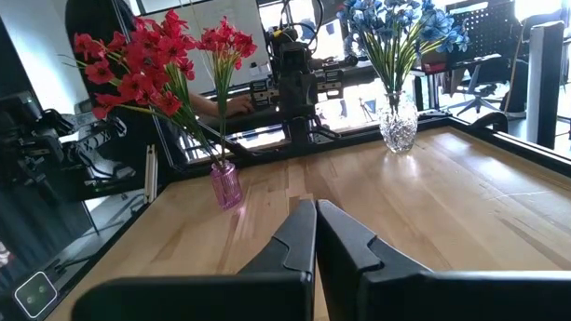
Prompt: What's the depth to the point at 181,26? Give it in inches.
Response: I'd say 16.1 in.

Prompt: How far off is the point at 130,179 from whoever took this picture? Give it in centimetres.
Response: The point at 130,179 sits about 83.0 cm away.

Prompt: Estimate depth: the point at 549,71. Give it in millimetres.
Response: Around 1947 mm.

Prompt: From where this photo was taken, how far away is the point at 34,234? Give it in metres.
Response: I'd say 2.282 m.

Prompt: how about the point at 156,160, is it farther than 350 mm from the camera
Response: Yep.

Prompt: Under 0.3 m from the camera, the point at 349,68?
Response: Nope.

